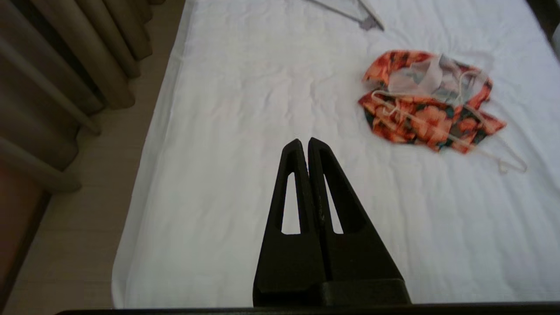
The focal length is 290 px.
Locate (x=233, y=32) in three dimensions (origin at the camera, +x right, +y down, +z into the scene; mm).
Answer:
(-147, -407, 885)

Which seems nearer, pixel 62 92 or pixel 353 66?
pixel 353 66

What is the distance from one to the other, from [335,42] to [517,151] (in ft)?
1.868

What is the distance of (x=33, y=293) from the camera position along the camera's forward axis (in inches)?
41.85

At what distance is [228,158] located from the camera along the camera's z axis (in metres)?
0.684

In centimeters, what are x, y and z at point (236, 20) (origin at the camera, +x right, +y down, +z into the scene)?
(-14.3, -45.4, 90.7)

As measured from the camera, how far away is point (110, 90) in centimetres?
134.9

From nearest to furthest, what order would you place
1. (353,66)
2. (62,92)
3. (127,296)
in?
(127,296) < (353,66) < (62,92)

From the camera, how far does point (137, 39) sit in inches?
59.69

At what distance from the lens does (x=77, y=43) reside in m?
1.144

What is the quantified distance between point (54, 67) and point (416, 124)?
1.402 m

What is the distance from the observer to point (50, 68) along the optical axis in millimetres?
1168

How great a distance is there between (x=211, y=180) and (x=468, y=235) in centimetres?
57.5

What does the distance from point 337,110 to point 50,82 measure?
1144 mm

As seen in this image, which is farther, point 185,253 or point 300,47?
point 300,47

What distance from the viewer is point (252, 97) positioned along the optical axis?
77.3 centimetres

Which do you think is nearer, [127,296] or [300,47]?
[127,296]

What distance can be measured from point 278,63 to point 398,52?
0.338 metres

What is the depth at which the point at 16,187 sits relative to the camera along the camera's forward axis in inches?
41.70

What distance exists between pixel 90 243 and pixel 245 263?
93.0 cm

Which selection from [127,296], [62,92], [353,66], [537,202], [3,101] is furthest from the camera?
[62,92]

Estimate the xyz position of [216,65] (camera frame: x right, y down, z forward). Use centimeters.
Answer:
(-18.5, -27.8, 81.9)

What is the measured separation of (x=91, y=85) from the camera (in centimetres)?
136.5
